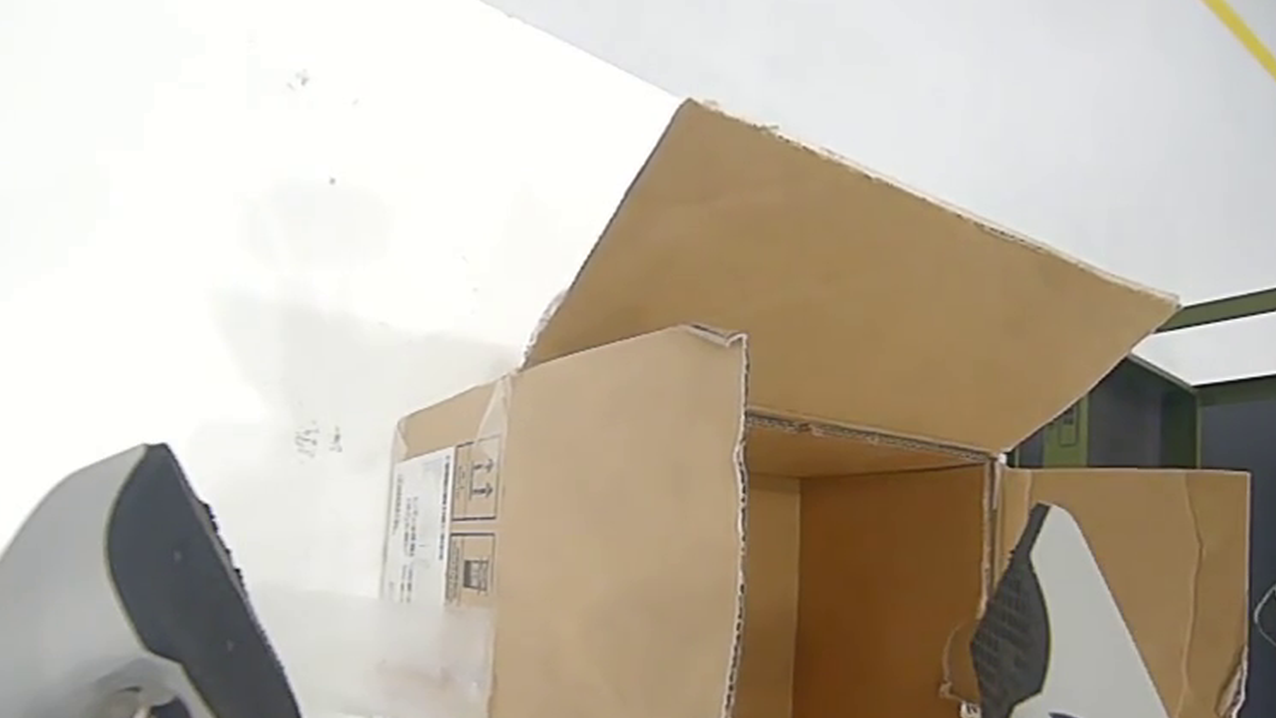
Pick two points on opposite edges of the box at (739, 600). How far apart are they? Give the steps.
True size ≈ 34.6 cm
Edges: (398, 454), (954, 692)
Size in pixels = √((954 - 398)² + (692 - 454)²) = 605 px
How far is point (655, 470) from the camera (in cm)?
23.6
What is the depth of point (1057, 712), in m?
0.091
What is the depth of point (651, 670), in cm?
22.7
